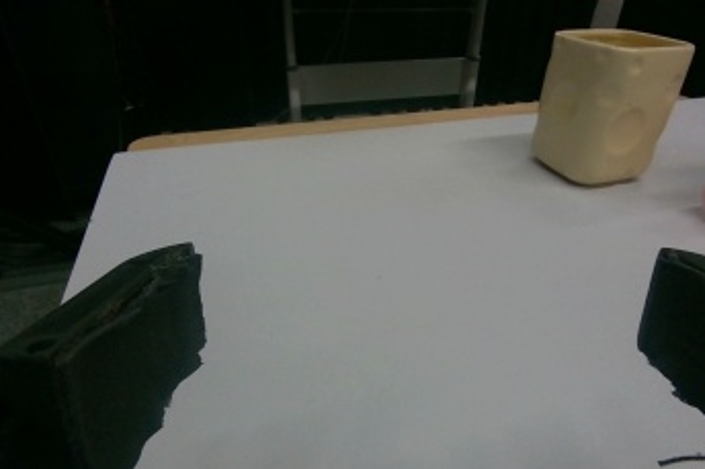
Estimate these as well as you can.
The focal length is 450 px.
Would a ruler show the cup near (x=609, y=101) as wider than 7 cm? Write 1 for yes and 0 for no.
1
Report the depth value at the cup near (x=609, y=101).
0.330 m
